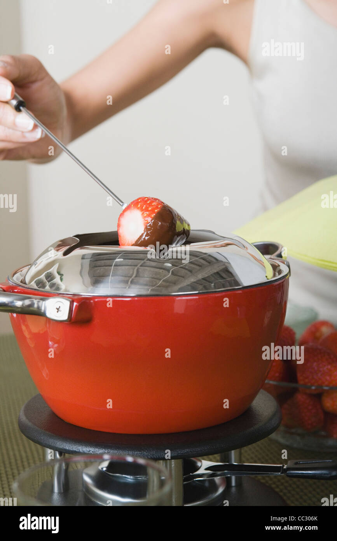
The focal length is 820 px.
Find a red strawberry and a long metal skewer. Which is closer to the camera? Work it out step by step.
Red strawberry: at (151, 224), depth ~ 57.4 cm
Long metal skewer: at (22, 108), depth ~ 69.0 cm
Depths: 57.4 < 69.0
Closer to the camera: red strawberry
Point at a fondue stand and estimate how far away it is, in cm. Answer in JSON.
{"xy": [163, 449], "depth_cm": 52.2}
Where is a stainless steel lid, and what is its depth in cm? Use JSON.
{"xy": [152, 266], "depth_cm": 53.0}
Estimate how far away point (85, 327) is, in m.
0.518
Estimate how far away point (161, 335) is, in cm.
51.4
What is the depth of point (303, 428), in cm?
72.1
